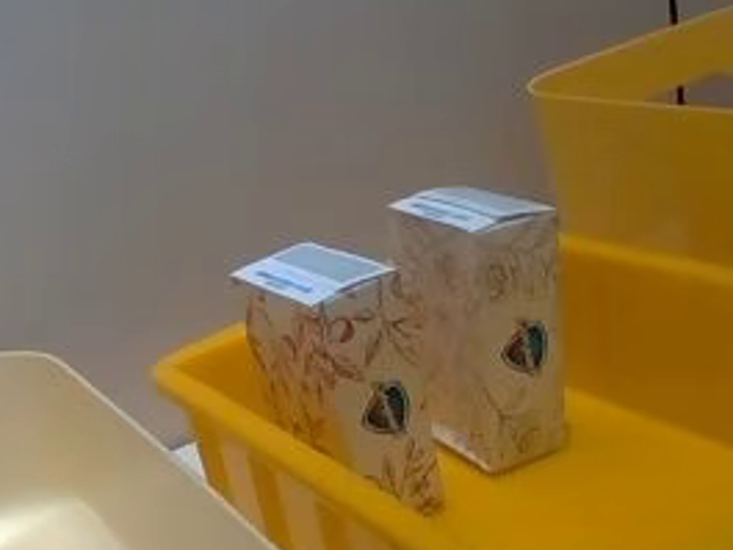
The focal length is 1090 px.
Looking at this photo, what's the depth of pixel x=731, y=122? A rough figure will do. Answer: approx. 42 centimetres
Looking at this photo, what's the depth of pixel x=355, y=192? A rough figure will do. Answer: approx. 55 centimetres
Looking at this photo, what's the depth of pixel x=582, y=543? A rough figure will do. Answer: approx. 38 centimetres
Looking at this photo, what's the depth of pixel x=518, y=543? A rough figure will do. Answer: approx. 39 centimetres
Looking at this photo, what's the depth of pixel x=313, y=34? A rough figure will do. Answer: approx. 52 centimetres
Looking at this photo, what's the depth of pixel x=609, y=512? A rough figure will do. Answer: approx. 40 centimetres
